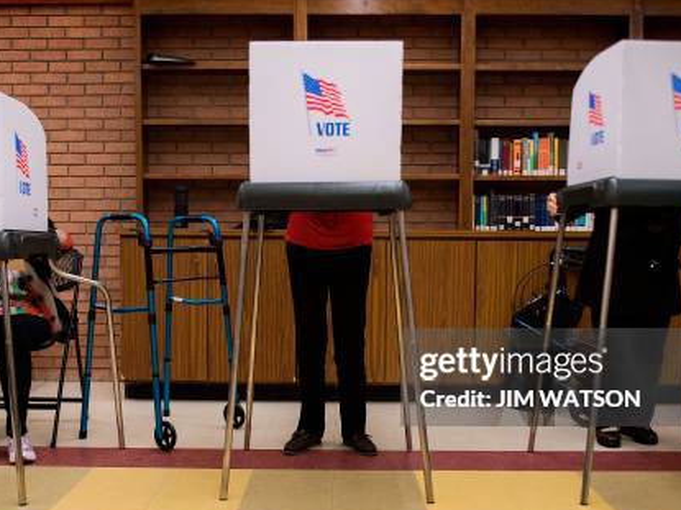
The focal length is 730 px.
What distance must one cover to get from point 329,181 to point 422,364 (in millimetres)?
2009

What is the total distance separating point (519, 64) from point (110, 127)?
2.55m

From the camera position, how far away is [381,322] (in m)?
3.93

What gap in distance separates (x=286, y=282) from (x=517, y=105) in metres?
1.98

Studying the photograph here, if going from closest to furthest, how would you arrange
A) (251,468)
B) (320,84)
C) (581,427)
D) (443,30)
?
(320,84), (251,468), (581,427), (443,30)

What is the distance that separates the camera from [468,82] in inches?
172

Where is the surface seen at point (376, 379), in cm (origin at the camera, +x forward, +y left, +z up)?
(394, -19, -68)

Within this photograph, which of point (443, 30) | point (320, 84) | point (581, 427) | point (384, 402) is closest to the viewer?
point (320, 84)

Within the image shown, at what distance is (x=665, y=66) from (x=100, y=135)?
133 inches

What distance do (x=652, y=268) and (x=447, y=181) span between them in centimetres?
188

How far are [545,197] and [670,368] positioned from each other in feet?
3.93

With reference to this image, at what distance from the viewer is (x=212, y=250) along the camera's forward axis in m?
3.07

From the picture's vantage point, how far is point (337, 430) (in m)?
3.22

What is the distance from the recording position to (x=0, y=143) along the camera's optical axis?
7.25 feet

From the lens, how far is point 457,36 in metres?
4.69

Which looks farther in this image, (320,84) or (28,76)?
(28,76)

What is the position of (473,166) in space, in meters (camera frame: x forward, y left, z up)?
(4.42, -0.80, 0.53)

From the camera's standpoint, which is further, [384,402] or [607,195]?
[384,402]

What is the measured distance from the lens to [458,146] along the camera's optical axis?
183 inches

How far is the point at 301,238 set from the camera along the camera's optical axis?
279 centimetres

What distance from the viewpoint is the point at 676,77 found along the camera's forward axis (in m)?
2.35

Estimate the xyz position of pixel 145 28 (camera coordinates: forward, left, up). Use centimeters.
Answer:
(456, 123, 143)

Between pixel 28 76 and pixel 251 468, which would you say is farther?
pixel 28 76
